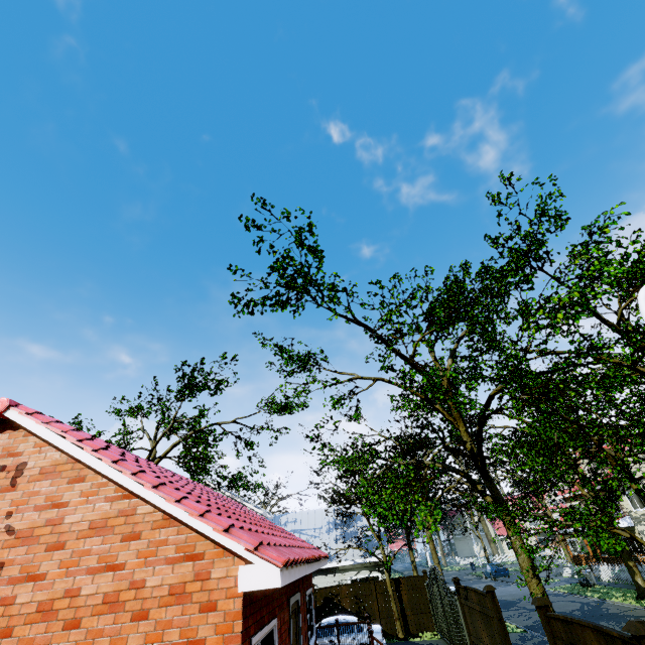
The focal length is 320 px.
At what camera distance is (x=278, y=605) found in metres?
6.80

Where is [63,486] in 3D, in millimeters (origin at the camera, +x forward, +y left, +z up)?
(5824, 4668, -2958)

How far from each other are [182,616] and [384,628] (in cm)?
1773

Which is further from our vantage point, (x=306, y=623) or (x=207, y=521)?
(x=306, y=623)

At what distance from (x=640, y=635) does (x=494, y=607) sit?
20.2 ft

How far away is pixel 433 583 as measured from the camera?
15766mm

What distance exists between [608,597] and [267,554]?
2781cm

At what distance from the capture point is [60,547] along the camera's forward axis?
5.27m

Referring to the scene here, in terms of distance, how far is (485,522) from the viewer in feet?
190

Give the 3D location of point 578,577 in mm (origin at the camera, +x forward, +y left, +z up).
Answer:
(28375, -22567, -22478)

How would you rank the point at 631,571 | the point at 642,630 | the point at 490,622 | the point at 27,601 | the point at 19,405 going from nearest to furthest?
the point at 642,630
the point at 27,601
the point at 19,405
the point at 490,622
the point at 631,571

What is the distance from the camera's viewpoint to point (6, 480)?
5965 millimetres

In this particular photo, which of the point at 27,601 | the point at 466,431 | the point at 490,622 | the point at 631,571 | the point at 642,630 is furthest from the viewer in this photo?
the point at 631,571

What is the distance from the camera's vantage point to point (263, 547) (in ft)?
16.2

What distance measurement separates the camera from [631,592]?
20.6 meters

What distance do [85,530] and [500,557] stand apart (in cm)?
7033

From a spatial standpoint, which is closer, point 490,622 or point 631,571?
point 490,622

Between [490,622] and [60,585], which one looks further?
[490,622]

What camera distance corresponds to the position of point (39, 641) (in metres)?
4.62

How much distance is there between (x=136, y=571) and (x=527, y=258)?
1516cm

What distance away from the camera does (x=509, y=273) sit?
1252cm

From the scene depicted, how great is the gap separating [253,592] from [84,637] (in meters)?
2.38

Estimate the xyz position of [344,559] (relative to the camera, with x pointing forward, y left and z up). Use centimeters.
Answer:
(1981, -133, -1458)
